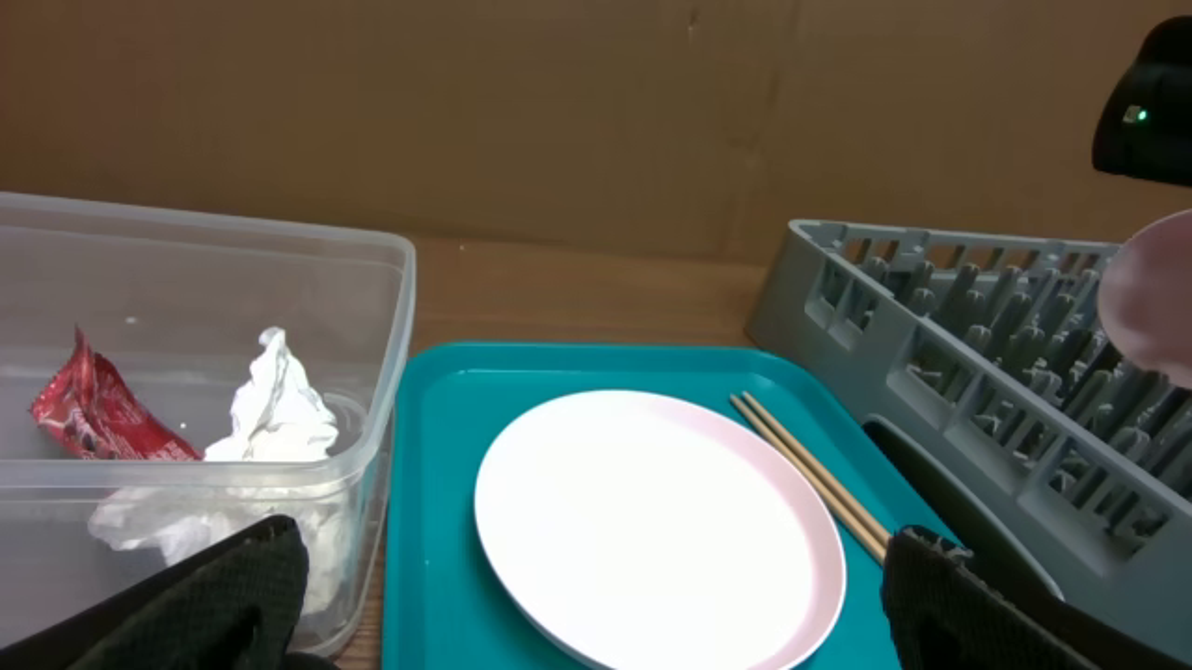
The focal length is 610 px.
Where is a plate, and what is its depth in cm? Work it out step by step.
Pixel: (660, 538)
Edge pixels: (479, 530), (835, 530)
Size in the image = 835 - 479 = 356 px
Actual size: about 17.9 cm
Distance from the camera = focal length * actual size / size in the image = 610 * 17.9 / 356 = 30.7 cm
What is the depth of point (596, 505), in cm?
32.2
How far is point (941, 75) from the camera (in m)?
0.603
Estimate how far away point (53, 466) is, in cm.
16.3
